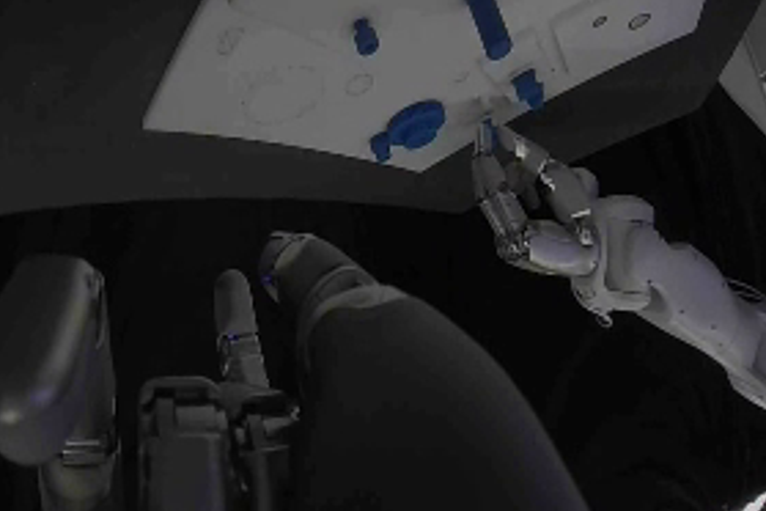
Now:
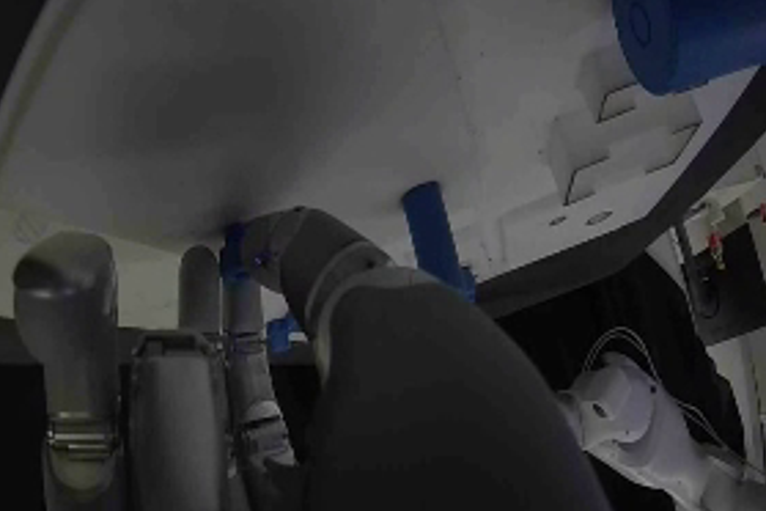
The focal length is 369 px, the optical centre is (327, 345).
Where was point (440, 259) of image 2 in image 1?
[494, 25]
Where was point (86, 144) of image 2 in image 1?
out of view
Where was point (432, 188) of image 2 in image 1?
out of view
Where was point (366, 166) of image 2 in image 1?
out of view
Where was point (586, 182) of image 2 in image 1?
out of view
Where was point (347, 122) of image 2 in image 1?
out of view
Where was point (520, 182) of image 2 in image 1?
out of view
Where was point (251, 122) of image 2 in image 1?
out of view
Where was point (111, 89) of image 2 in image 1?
out of view
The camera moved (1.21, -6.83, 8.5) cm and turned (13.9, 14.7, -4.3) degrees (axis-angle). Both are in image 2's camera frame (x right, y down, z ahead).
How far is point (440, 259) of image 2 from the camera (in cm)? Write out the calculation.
In image 1: (494, 25)
Lens distortion: too large to triangulate
Depth by eye ~ 13.3 cm
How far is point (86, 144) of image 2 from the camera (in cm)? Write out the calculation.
In image 1: out of view, so can't triangulate
Depth by eye ~ 7.0 cm
